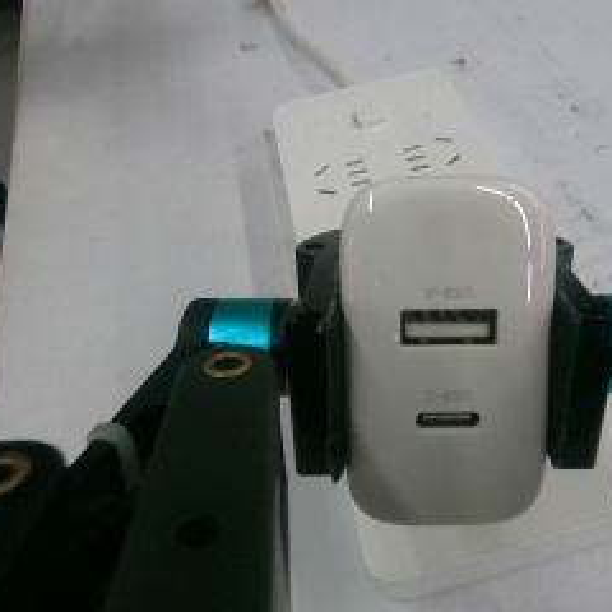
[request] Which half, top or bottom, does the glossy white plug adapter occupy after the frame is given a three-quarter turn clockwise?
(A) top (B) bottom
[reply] A
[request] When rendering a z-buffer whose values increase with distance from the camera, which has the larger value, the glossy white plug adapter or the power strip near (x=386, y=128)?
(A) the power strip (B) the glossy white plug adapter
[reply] A
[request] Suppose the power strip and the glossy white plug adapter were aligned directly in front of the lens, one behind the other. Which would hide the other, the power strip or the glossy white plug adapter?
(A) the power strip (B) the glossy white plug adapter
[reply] B
